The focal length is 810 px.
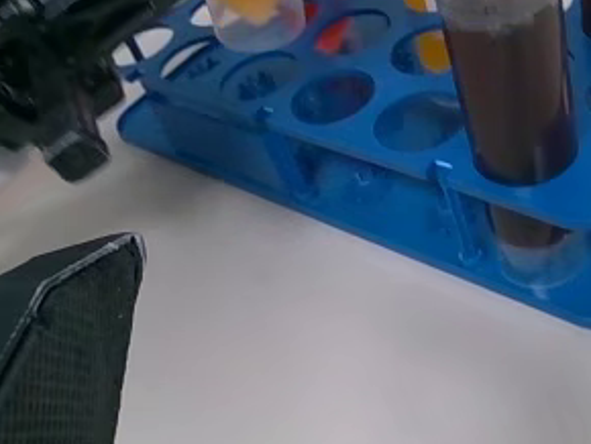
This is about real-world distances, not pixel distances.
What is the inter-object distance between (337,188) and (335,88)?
36 mm

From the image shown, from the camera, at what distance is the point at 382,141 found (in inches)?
9.34

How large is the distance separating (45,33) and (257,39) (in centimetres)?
6.2

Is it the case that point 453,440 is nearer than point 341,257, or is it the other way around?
point 453,440

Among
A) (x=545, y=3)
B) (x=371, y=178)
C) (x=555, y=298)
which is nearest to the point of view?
(x=545, y=3)

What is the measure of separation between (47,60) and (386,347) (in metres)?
0.121

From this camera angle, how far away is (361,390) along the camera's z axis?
0.745 ft

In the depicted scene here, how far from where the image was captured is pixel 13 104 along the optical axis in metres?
0.204

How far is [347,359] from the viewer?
236mm

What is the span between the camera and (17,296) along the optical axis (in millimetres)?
75

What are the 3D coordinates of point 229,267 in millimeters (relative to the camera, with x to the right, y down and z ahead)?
(-23, 16, 282)

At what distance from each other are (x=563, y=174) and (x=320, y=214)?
95mm

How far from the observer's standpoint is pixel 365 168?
0.282m

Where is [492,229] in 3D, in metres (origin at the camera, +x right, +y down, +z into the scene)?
(0.056, 0.002, 0.228)

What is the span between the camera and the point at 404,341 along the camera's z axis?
23.5 cm

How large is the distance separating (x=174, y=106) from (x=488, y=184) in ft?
0.441

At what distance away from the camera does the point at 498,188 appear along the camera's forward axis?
21.0 centimetres

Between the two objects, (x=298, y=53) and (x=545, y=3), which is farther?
(x=298, y=53)

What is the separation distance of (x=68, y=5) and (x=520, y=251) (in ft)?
0.442

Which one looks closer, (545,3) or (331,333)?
(545,3)

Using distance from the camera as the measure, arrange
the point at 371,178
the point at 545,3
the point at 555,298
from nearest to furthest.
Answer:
1. the point at 545,3
2. the point at 555,298
3. the point at 371,178

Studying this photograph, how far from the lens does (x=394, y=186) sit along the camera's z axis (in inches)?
10.87

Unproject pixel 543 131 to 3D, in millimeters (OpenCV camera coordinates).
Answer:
(62, -23, 198)
